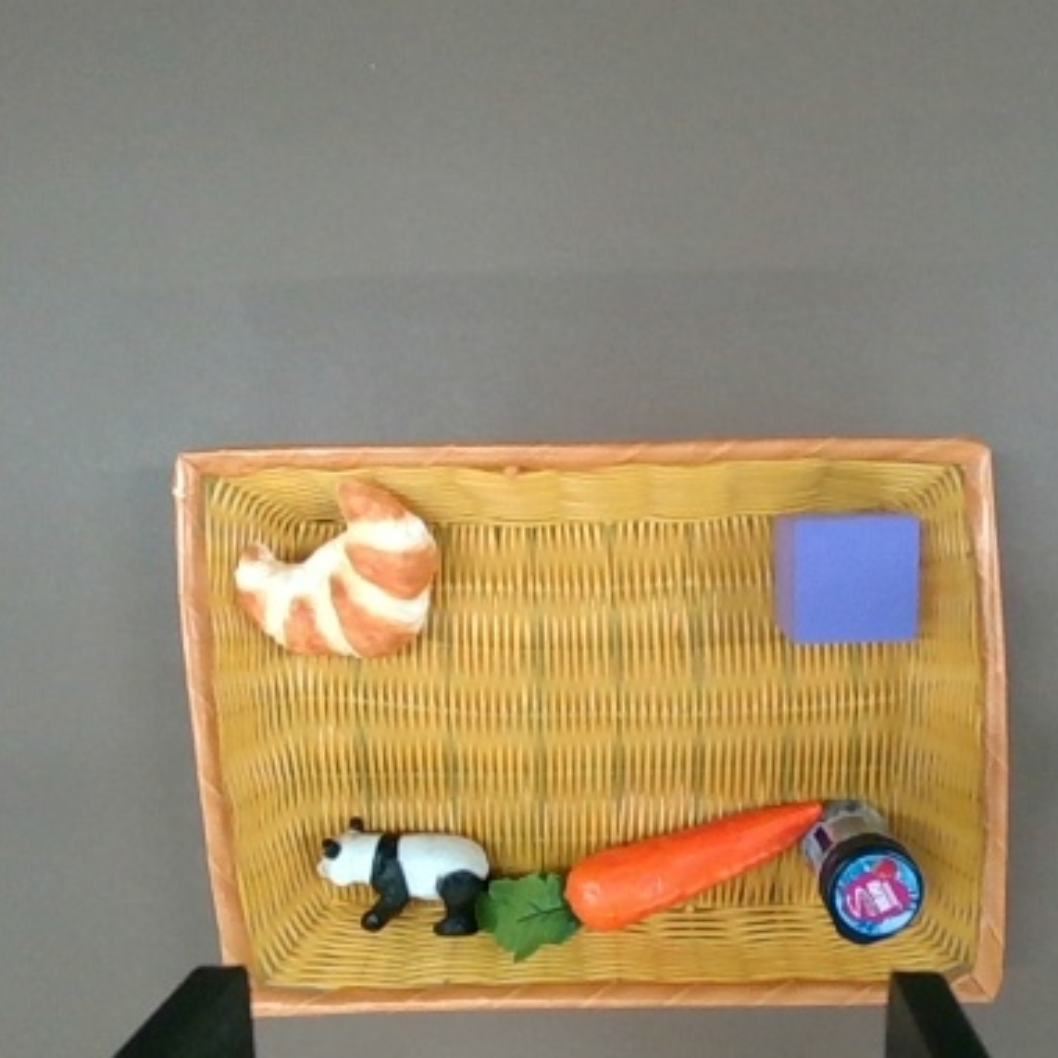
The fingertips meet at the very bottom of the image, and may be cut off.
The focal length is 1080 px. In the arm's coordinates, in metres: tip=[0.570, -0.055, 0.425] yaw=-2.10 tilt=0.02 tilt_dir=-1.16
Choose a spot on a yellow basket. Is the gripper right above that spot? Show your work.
Yellow basket: pixel (601, 692)
Going straight down, the gripper lands at: (609, 687)
Error right in the image ≈ -0.004 m
Error up in the image ≈ -0.003 m
Image right, in the arm's axes = (cos(yaw), sin(yaw)) = (cos(-2.10), sin(-2.10)) = (-0.505, -0.863)
Image up, in the arm's axes = (-sin(yaw), cos(yaw)) = (0.863, -0.505)
Move = error right · image right + error up · image up = -0.004 · (-0.505, -0.863) + (-0.003) · (0.863, -0.505) = (-0.001, 0.005) m
Goal = tip + move = (0.570, -0.055) + (-0.001, 0.005) = (0.569, -0.050) m
Length of the move = √((-0.001)² + 0.005²) = 0.005 m
Lined up (within 0.02 m)? 0.005 < 0.02, so yes
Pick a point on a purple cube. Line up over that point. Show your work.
Purple cube: pixel (845, 567)
Going straight down, the gripper lands at: (609, 687)
Error right in the image ≈ 0.115 m
Error up in the image ≈ 0.064 m
Image right, in the arm's axes = (cos(yaw), sin(yaw)) = (cos(-2.10), sin(-2.10)) = (-0.505, -0.863)
Image up, in the arm's axes = (-sin(yaw), cos(yaw)) = (0.863, -0.505)
Move = error right · image right + error up · image up = 0.115 · (-0.505, -0.863) + 0.064 · (0.863, -0.505) = (-0.003, -0.132) m
Goal = tip + move = (0.570, -0.055) + (-0.003, -0.132) = (0.567, -0.187) m
Length of the move = √((-0.003)² + (-0.132)²) = 0.132 m
Already lined up (within 0.02 m)? 0.132 ≥ 0.02, so no
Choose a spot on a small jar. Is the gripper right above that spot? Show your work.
Small jar: pixel (870, 881)
Going straight down, the gripper lands at: (609, 687)
Error right in the image ≈ 0.123 m
Error up in the image ≈ -0.086 m
Image right, in the arm's axes = (cos(yaw), sin(yaw)) = (cos(-2.10), sin(-2.10)) = (-0.505, -0.863)
Image up, in the arm's axes = (-sin(yaw), cos(yaw)) = (0.863, -0.505)
Move = error right · image right + error up · image up = 0.123 · (-0.505, -0.863) + (-0.086) · (0.863, -0.505) = (-0.136, -0.063) m
Goal = tip + move = (0.570, -0.055) + (-0.136, -0.063) = (0.434, -0.118) m
Length of the move = √((-0.136)² + (-0.063)²) = 0.150 m
Lined up (within 0.02 m)? 0.150 ≥ 0.02, so no
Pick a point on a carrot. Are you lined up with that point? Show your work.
Carrot: pixel (631, 881)
Going straight down, the gripper lands at: (609, 687)
Error right in the image ≈ 0.009 m
Error up in the image ≈ -0.099 m
Image right, in the arm's axes = (cos(yaw), sin(yaw)) = (cos(-2.10), sin(-2.10)) = (-0.505, -0.863)
Image up, in the arm's axes = (-sin(yaw), cos(yaw)) = (0.863, -0.505)
Move = error right · image right + error up · image up = 0.009 · (-0.505, -0.863) + (-0.099) · (0.863, -0.505) = (-0.090, 0.042) m
Goal = tip + move = (0.570, -0.055) + (-0.090, 0.042) = (0.480, -0.013) m
Length of the move = √((-0.090)² + 0.042²) = 0.099 m
Lined up (within 0.02 m)? 0.099 ≥ 0.02, so no
